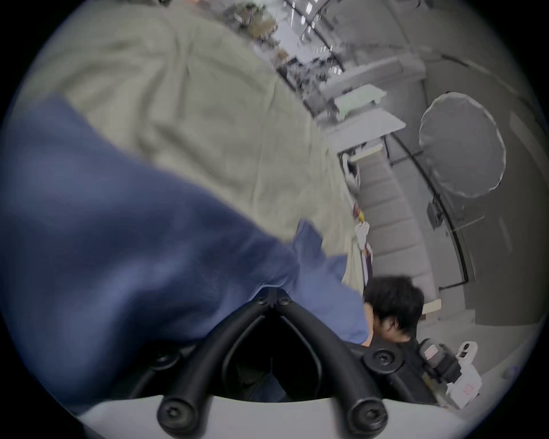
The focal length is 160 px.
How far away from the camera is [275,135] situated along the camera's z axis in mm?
264

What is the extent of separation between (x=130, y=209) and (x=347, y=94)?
5080 millimetres

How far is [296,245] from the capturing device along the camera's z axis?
0.197m

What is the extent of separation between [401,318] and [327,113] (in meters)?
4.663

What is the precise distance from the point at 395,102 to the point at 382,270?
297.20 inches

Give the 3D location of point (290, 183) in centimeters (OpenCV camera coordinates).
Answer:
(2.4, -5.7, 24.4)

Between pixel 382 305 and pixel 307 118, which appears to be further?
pixel 307 118

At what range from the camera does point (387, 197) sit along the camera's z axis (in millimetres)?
853

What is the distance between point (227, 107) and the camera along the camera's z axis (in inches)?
6.68

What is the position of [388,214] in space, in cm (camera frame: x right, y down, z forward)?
(67.4, -3.5, 81.2)

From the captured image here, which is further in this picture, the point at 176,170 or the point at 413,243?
the point at 413,243

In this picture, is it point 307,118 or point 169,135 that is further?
point 307,118

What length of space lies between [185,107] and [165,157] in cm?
6.9

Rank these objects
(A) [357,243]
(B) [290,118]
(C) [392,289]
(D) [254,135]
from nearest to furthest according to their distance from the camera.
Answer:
(D) [254,135] < (B) [290,118] < (C) [392,289] < (A) [357,243]

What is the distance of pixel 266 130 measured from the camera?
0.239m

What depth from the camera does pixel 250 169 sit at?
0.169 meters

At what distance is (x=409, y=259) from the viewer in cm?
63.6

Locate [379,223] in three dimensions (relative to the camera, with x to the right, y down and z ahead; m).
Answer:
(0.617, 0.016, 0.830)

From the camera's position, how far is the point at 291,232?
0.203 metres

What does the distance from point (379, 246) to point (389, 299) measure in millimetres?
406

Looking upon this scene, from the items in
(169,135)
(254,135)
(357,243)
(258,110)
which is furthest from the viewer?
(357,243)

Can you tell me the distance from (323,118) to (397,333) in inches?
189.97

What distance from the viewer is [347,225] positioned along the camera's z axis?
524 mm
